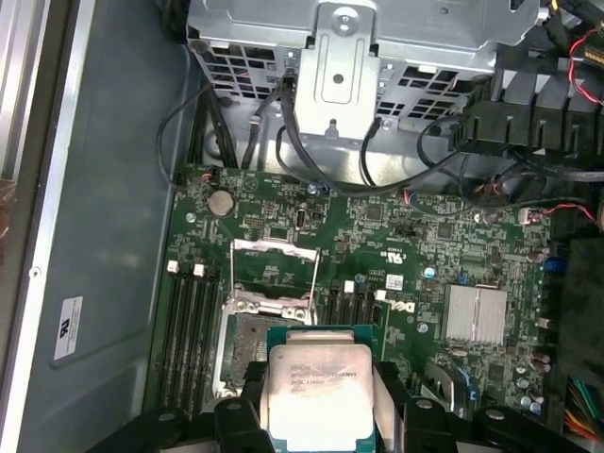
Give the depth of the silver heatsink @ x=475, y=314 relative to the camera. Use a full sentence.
The range from the camera to the silver heatsink @ x=475, y=314 is 28.6 cm.
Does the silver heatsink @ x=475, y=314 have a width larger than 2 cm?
Yes.
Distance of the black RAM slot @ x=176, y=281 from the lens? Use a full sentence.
The z-distance from the camera to the black RAM slot @ x=176, y=281 is 29.5 cm.
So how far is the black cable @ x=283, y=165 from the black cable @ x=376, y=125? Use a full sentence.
The 3D distance between the black cable @ x=283, y=165 and the black cable @ x=376, y=125 comes to 8.6 cm.
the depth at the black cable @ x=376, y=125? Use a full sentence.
From the viewpoint of this photo, the black cable @ x=376, y=125 is 30.8 cm away.
